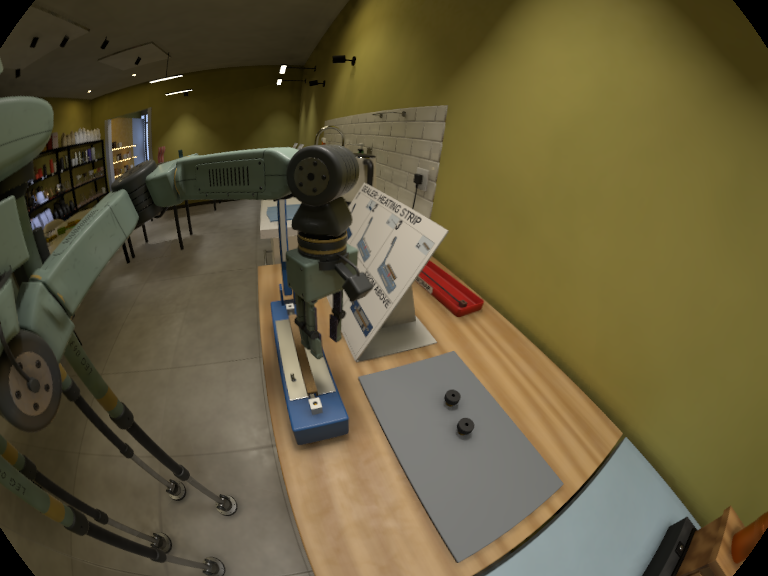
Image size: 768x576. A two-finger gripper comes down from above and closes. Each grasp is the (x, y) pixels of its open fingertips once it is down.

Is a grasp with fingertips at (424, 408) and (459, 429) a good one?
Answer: No

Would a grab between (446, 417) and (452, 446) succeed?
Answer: No

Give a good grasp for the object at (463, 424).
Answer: [[450, 423], [474, 437]]

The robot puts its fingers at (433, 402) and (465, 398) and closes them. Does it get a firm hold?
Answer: Yes

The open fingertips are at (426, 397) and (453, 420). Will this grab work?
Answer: No

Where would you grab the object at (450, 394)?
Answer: [[438, 396], [462, 407]]

